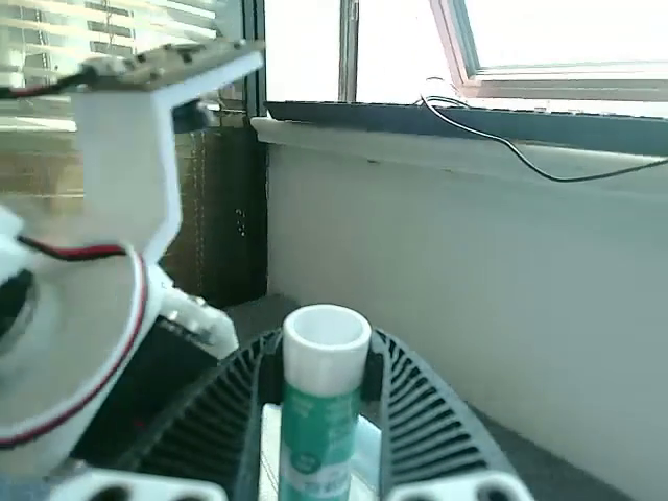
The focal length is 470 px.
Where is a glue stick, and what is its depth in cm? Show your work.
Position in the image: (321, 419)
Endpoints: (282, 401), (359, 403)
Span in pixels = √((359 - 282)² + (403 - 401)²) = 77 px
Real span ≈ 1.9 cm
Depth = focal length · real span / span in pixels = 470 · 1.9 / 77 = 11.6 cm
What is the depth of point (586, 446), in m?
0.402
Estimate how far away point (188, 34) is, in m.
0.541
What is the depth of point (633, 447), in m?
0.374
